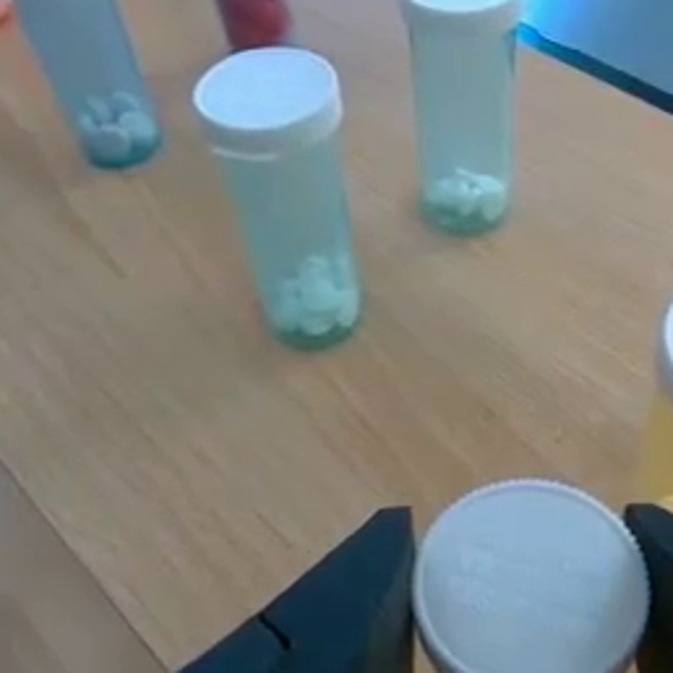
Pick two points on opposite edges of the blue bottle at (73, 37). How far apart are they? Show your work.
Physical size ≈ 2.4 cm
Endpoints: (37, 56), (118, 15)
Size in pixels = sqrt((118 - 37)^2 + (56 - 15)^2) = 91 px
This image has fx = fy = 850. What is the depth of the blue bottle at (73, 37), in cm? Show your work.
Depth = focal length * physical size / size in pixels = 850 * 2.4 / 91 = 22.4 cm
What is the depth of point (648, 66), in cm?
196.3
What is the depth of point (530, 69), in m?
0.268
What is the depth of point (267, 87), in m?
0.152
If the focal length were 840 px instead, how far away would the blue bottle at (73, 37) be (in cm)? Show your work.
Depth = focal length * physical size / size in pixels = 840 * 2.4 / 91 = 22.2 cm
